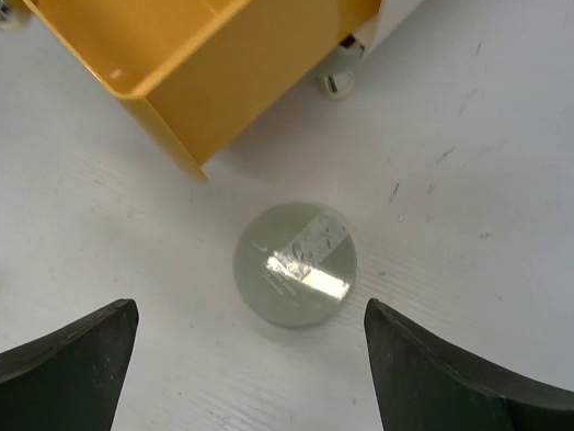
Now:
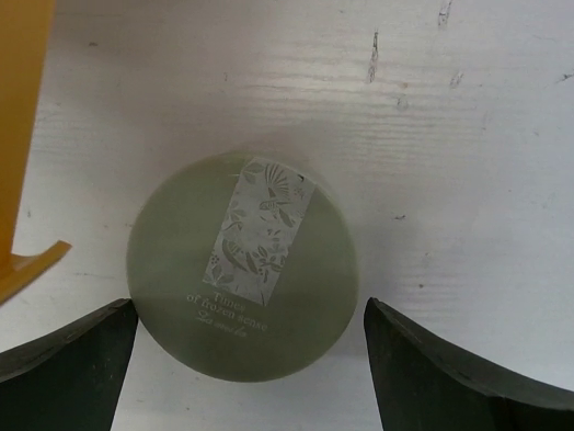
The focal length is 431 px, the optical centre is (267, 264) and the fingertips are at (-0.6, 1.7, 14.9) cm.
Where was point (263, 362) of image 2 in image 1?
[280, 311]
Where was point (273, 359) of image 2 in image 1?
[286, 310]
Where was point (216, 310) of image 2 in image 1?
[274, 275]
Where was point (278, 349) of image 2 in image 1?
[293, 307]
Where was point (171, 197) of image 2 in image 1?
[279, 214]
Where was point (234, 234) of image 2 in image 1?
[301, 241]
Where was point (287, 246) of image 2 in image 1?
[323, 257]
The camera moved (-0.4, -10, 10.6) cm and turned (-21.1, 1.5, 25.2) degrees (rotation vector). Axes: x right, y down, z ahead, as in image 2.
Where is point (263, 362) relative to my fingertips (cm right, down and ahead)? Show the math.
Match in image 1: (280, 311)
Lens distortion: small
Corrected for the turn = (280, 311) rotated by (21.1, -1.5, -25.2) degrees = (253, 147)
Disparity in y = 147 − 362 = -215 px
Pixels from centre = 147 − 264 = -117 px
Depth = (focal length × move down − pixels from centre × move ahead) / disparity = (431 × (-10) − (-117) × 10.6) / (-215) = (-4310 − (-1240.2)) / (-215) = -3069.8 / (-215) = 14.3 cm
Right of the camera = (x − centre x) × depth / focal length = (263 − 267) × 14.3 / 431 = -0.1 cm
Down from the camera = (y − centre y) × depth / focal length = (362 − 264) × 14.3 / 431 = 3.3 cm
Offset = (right, down, depth) − fingertips = (-0.1, 3.3, 14.3) − (-0.6, 1.7, 14.9) = (0.5, 1.6, -0.6) cm
Would closing now pinch that exact spot? yes
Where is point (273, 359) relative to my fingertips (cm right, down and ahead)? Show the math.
Match in image 1: (286, 310)
Lens distortion: small
Corrected for the turn = (286, 310) rotated by (21.1, -1.5, -25.2) degrees = (258, 143)
Disparity in y = 143 − 359 = -216 px
Pixels from centre = 143 − 264 = -121 px
Depth = (focal length × move down − pixels from centre × move ahead) / disparity = (431 × (-10) − (-121) × 10.6) / (-216) = (-4310 − (-1282.6)) / (-216) = -3027.4 / (-216) = 14.0 cm
Right of the camera = (x − centre x) × depth / focal length = (273 − 267) × 14.0 / 431 = 0.2 cm
Down from the camera = (y − centre y) × depth / focal length = (359 − 264) × 14.0 / 431 = 3.1 cm
Offset = (right, down, depth) − fingertips = (0.2, 3.1, 14.0) − (-0.6, 1.7, 14.9) = (0.8, 1.4, -0.9) cm
Would closing now pinch that exact spot? yes
